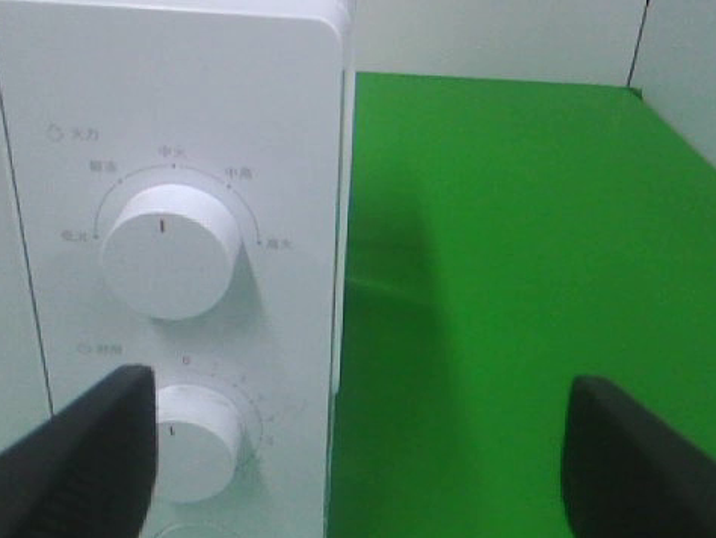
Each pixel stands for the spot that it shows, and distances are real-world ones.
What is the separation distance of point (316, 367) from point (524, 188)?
0.45 meters

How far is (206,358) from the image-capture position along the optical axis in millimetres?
244

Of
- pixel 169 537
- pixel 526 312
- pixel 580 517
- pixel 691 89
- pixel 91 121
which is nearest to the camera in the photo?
pixel 580 517

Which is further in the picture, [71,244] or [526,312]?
[526,312]

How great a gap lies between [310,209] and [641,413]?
12.9cm

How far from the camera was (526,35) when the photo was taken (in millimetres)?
858

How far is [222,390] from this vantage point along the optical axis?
0.821 feet

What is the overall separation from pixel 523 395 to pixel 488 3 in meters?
0.56

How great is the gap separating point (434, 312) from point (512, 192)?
0.665ft

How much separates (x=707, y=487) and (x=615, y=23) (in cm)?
86.1

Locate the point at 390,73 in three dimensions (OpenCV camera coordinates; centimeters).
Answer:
(3.9, -23.4, 89.1)

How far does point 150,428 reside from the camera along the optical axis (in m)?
0.11

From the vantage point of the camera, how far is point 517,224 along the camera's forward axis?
1.956ft

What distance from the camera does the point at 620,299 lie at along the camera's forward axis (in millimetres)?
510

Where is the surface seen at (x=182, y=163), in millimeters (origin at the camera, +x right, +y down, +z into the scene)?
(-49, -29, 211)

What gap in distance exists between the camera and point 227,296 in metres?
0.23

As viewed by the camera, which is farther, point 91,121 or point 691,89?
point 691,89

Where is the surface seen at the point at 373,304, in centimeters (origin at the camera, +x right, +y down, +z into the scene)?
(1.0, 2.3, 49.4)

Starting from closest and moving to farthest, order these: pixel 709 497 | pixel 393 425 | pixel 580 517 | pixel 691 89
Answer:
pixel 709 497 → pixel 580 517 → pixel 393 425 → pixel 691 89

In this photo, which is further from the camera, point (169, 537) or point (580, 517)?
point (169, 537)

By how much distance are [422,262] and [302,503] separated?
0.933 ft

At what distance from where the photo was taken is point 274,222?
221 mm

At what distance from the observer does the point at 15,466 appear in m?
0.08
